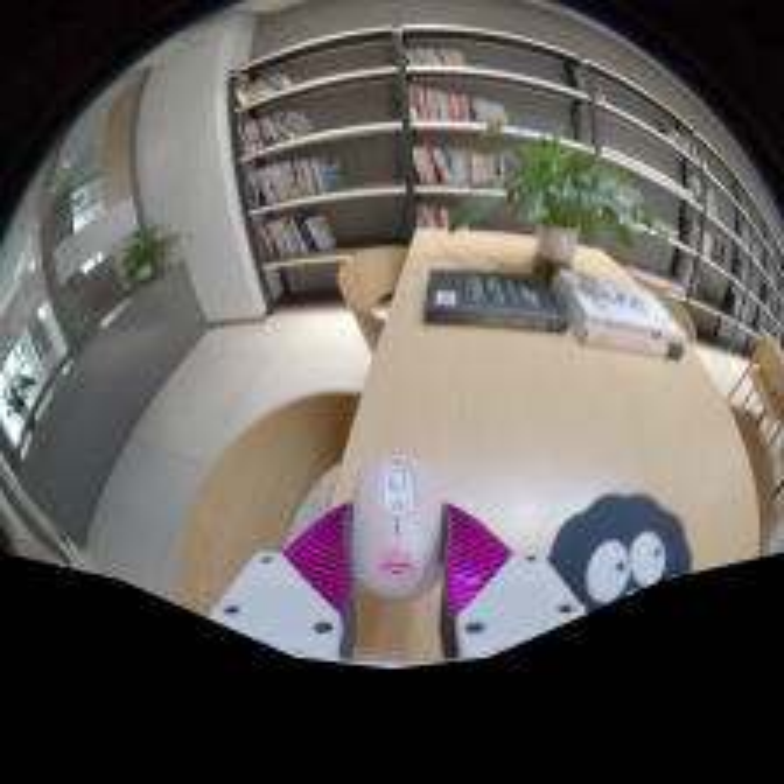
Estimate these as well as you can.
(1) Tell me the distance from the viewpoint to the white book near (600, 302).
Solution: Around 44.2 cm.
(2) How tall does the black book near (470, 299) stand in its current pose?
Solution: It's 3.2 cm tall.
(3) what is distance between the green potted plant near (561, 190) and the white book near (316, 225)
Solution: Roughly 178.2 cm.
